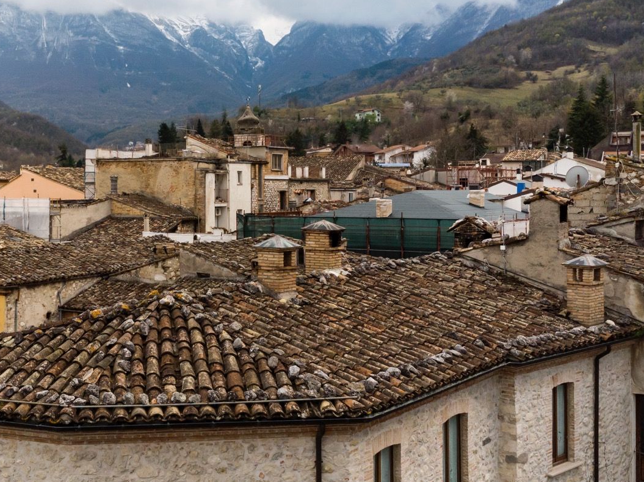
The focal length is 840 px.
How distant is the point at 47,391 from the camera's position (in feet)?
30.3

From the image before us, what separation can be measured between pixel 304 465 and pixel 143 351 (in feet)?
7.88

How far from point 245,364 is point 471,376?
337 cm

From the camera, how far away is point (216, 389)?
948 centimetres

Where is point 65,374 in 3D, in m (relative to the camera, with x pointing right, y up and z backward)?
(-3.00, -1.56, -9.62)

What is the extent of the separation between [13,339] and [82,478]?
252 centimetres

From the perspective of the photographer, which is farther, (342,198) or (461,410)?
(342,198)

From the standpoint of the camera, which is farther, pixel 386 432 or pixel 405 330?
pixel 405 330

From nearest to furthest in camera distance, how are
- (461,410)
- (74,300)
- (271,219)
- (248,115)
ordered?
(461,410)
(74,300)
(271,219)
(248,115)

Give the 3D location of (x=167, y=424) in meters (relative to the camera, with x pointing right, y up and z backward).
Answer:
(-1.68, -2.00, -9.02)

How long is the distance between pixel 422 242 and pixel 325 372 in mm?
17615

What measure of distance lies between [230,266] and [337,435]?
11.1 metres

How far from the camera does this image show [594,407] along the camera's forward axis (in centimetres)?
1505

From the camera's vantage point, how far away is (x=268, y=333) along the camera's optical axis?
11331 millimetres

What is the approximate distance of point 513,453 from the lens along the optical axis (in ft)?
43.4

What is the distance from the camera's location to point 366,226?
28218 millimetres

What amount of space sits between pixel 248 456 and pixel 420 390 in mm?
2287

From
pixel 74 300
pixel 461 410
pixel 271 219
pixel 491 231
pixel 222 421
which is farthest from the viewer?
pixel 271 219

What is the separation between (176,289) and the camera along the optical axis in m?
17.2

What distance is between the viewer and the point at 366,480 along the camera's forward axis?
10.1m

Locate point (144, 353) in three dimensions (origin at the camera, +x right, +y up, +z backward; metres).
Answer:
(-2.19, -1.38, -10.20)

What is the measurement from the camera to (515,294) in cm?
1601

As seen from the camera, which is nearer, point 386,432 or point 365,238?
point 386,432
